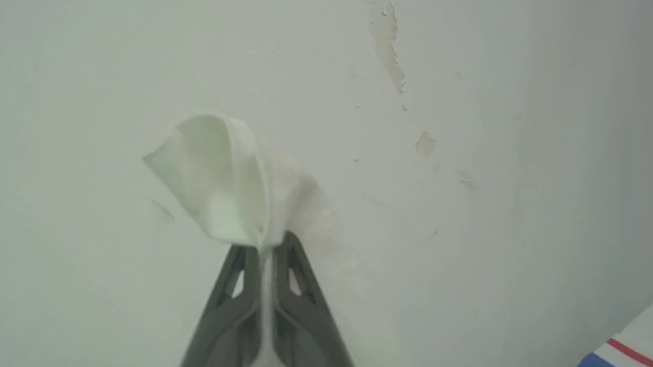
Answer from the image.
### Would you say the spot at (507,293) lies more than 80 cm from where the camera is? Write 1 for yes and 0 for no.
0

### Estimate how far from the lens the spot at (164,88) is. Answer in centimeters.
Approximately 24.2 cm.

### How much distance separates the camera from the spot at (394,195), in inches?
Approximately 12.1 in.

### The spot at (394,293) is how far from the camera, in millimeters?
I'd estimate 277 mm.

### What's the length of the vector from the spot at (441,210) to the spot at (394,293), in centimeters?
Close to 8.3 cm.

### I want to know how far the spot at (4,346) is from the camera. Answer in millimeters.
The depth is 185 mm.

